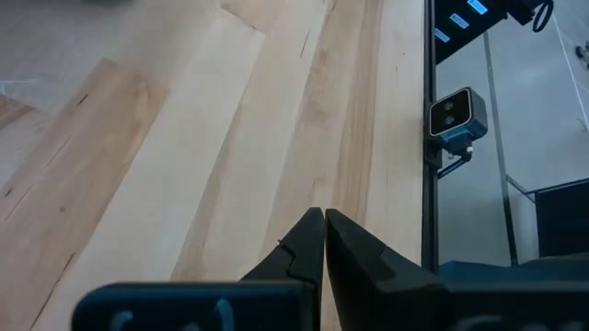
Operator: What's the depth to point (98, 219)? (Unit: centimetres)
Robot: 15.0 cm
Operator: Distance of point (377, 140) relative to point (388, 237)? (Unit: centimetres)
Robot: 8.6 cm
Operator: Could you figure out which of point (377, 140) and point (70, 304) is farther away?
Robot: Point (377, 140)
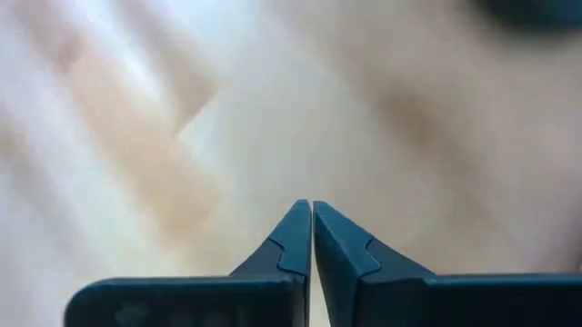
Operator: What's the depth to point (528, 174)? (Unit: centimetres)
Robot: 13.1 cm
Operator: Distance of point (147, 28) relative to point (410, 251)? (Unit: centimetres)
Robot: 20.2 cm
Operator: Could you figure out which of point (410, 251) and point (33, 77) is farther away?
Robot: Point (33, 77)
